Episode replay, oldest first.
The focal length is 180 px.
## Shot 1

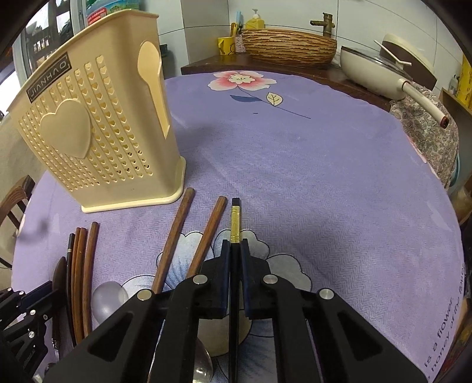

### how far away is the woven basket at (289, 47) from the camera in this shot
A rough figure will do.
412 millimeters

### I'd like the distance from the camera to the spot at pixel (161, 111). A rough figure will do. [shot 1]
124 millimeters

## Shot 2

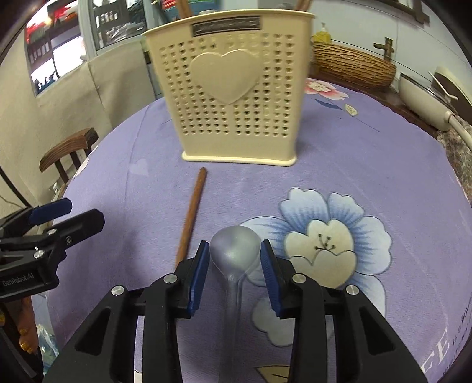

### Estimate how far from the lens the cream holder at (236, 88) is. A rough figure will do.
130 millimeters

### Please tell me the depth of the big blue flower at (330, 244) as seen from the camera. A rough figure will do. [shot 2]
128 millimeters

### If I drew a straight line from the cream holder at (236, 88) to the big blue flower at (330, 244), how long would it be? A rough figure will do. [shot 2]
149 millimeters

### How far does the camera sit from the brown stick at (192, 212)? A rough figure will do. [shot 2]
155 millimeters

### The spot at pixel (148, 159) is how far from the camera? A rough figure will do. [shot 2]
218 millimeters

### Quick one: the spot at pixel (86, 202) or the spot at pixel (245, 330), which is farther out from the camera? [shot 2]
the spot at pixel (86, 202)

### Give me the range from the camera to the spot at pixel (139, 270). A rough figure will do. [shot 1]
120 millimeters

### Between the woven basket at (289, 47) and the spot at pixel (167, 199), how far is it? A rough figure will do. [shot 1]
600 millimeters

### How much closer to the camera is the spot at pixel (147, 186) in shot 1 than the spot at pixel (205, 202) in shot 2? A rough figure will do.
25 millimeters

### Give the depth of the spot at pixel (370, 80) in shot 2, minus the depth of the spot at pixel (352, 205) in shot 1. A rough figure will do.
270 millimeters

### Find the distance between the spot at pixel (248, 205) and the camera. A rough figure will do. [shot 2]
159 millimeters

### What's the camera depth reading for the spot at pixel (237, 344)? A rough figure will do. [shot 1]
86 millimeters

